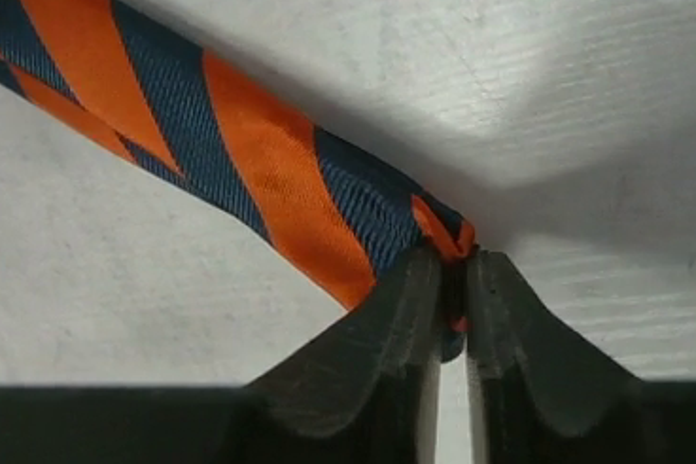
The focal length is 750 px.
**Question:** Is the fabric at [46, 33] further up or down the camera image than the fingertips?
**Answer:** Up.

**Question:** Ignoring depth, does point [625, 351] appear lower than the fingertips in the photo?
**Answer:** Yes.

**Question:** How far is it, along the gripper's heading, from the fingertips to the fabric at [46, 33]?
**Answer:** 5.4cm.

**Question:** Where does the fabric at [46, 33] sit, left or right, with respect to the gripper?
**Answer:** Left.

